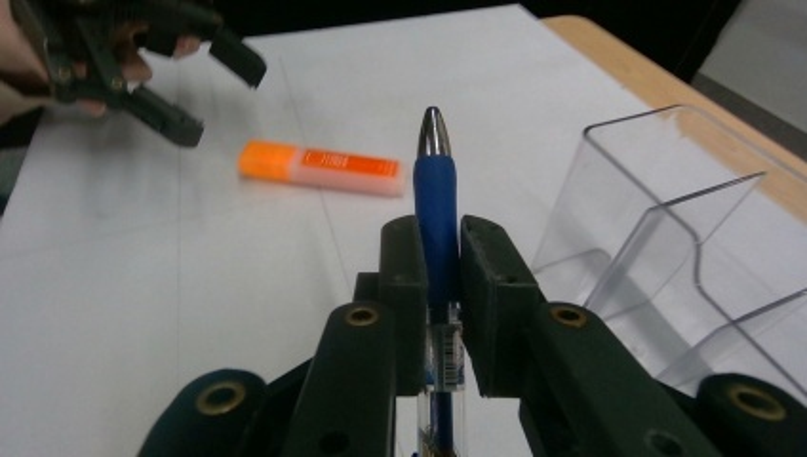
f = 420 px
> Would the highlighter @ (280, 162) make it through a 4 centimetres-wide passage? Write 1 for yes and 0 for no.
1
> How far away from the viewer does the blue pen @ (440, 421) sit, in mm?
The z-distance from the camera to the blue pen @ (440, 421) is 87 millimetres.
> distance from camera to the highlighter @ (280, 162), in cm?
Along the camera's viewing axis, the highlighter @ (280, 162) is 27.9 centimetres out.
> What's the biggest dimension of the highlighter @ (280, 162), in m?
In the real world, the longest dimension of the highlighter @ (280, 162) is about 0.113 metres.
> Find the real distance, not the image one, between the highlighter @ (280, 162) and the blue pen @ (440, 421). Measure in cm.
The distance separating the highlighter @ (280, 162) and the blue pen @ (440, 421) is roughly 22.8 centimetres.
